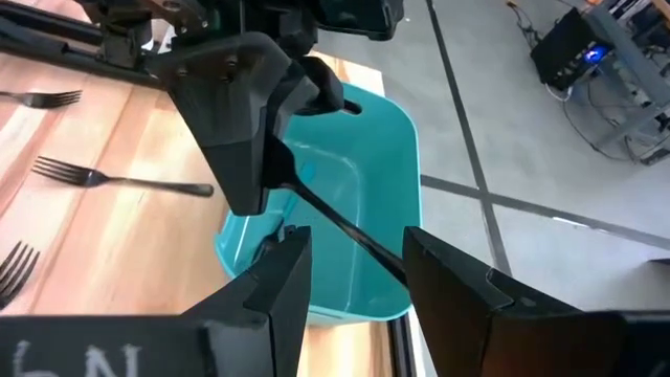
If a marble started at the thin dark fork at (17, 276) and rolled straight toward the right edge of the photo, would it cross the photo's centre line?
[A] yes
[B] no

[A]

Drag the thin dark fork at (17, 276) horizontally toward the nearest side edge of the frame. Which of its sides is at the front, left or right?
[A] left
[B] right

[A]

